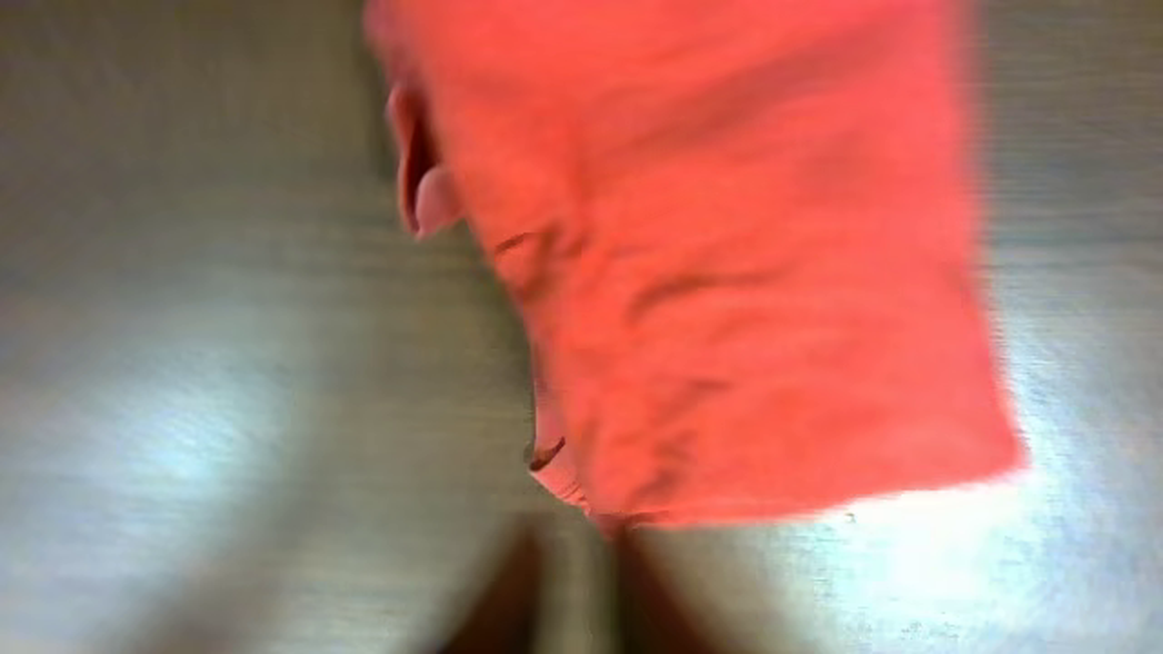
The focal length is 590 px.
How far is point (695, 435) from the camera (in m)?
0.240
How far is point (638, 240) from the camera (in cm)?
21.1
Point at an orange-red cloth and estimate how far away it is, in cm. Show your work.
Position in the image: (693, 153)
Endpoints: (494, 270), (974, 206)
Apparent size = √((974 − 494)² + (270 − 206)²) = 484 px
Real size ≈ 17.1 cm
Distance = focal length × real size / apparent size = 590 × 17.1 / 484 = 20.8 cm
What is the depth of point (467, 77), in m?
0.190
